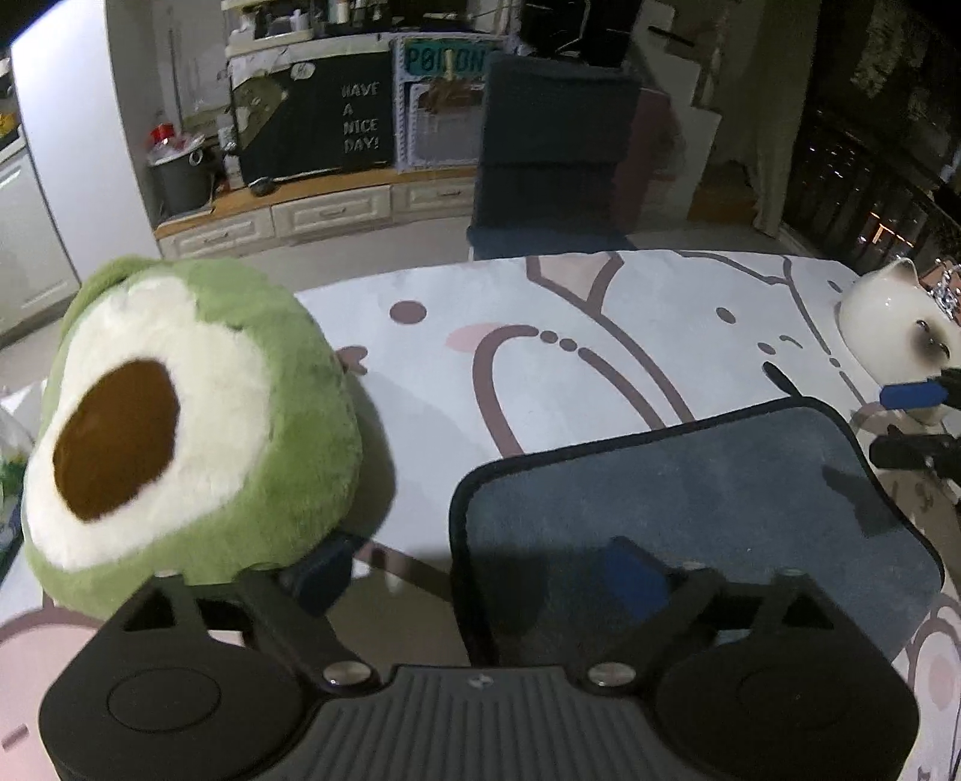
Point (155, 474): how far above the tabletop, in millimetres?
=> 81mm
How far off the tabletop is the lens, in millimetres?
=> 196mm
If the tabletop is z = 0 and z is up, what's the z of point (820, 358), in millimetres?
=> 0mm
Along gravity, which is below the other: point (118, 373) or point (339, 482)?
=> Point (339, 482)
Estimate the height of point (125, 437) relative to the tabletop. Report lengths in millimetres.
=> 84mm
